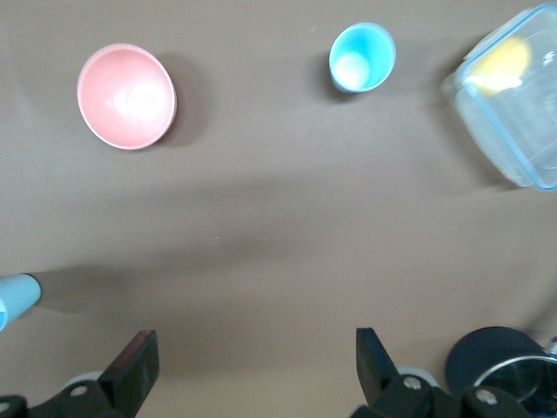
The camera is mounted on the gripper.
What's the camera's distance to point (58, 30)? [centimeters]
Approx. 48.9 centimeters
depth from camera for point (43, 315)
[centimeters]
Approx. 58.5 centimeters
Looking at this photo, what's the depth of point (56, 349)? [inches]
Approx. 23.5 inches
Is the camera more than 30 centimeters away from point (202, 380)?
Yes
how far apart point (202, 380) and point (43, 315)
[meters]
Approx. 0.300 meters
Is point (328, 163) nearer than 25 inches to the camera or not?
Yes
